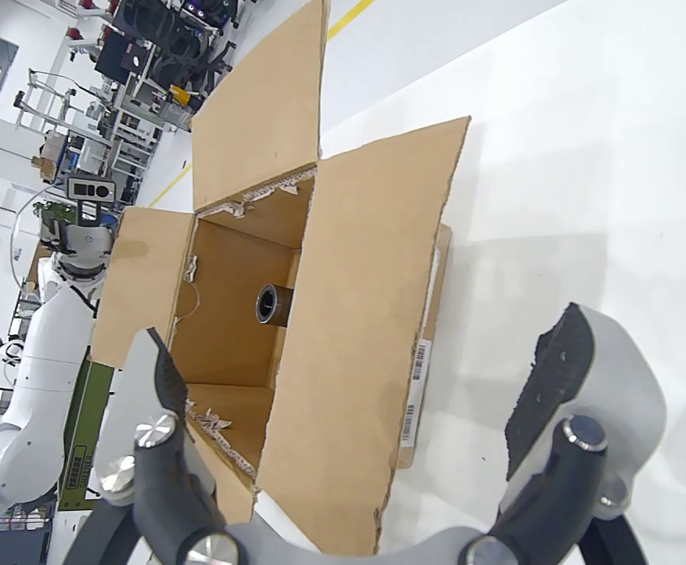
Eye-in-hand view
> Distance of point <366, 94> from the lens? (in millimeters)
around 1772 millimetres
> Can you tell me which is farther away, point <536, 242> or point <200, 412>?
point <200, 412>
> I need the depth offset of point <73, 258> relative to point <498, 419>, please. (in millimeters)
around 260 millimetres
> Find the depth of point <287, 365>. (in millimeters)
around 246 millimetres
